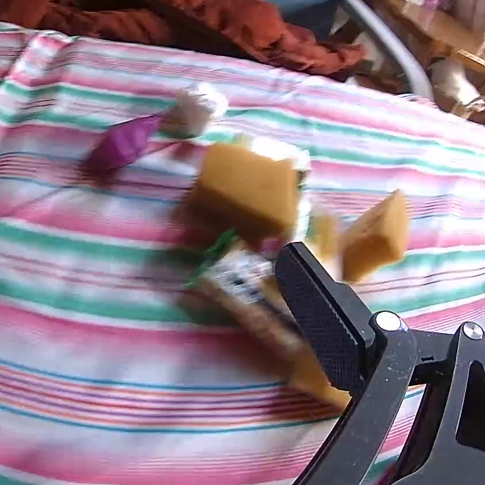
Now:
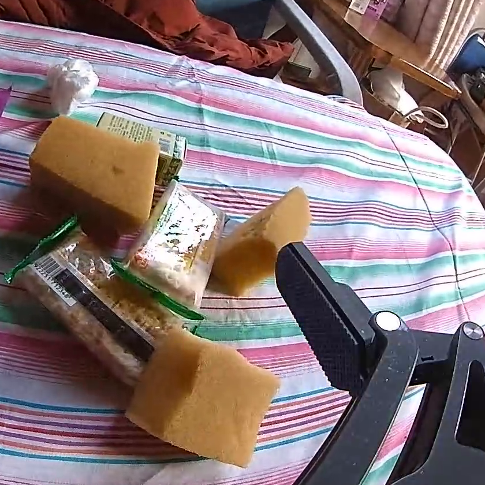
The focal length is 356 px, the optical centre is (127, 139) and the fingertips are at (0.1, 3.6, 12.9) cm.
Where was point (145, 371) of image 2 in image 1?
[302, 348]
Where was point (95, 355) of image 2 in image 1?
[261, 340]
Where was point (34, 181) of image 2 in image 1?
[194, 199]
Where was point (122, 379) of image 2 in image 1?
[283, 357]
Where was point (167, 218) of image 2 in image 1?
[298, 221]
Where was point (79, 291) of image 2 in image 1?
[248, 290]
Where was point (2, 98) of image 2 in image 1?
[152, 124]
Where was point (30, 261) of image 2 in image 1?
[204, 269]
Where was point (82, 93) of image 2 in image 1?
[215, 115]
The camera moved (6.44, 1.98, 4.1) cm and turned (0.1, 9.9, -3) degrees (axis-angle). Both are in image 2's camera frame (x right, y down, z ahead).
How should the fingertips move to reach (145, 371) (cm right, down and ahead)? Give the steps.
Match in image 1: (302, 348)
Lens distortion: too large to triangulate
Depth by eye ≈ 15.2 cm
Right of the camera ≈ 0.9 cm
Down from the camera ≈ 11.7 cm
Offset = (right, down, depth) − fingertips = (0.9, 11.7, 15.2) − (0.1, 3.6, 12.9) = (0.8, 8.1, 2.3) cm
If I closed now, would that point be between the fingertips? no
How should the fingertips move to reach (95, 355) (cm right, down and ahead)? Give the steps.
Match in image 1: (261, 340)
Lens distortion: too large to triangulate
Depth by eye ≈ 16.3 cm
Right of the camera ≈ -1.7 cm
Down from the camera ≈ 11.4 cm
Offset = (right, down, depth) − fingertips = (-1.7, 11.4, 16.3) − (0.1, 3.6, 12.9) = (-1.8, 7.8, 3.4) cm
If I closed now, would that point be between the fingertips? no
